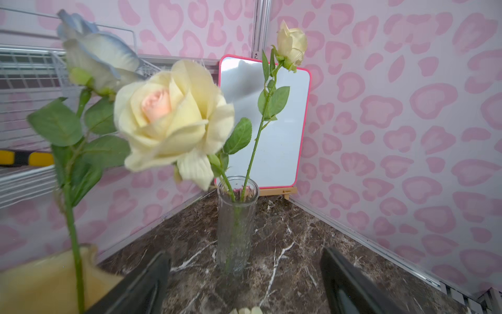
Prompt: The cream rose at <291, 38> width? Measure in centimetres. Just the number.
Response: 5.7

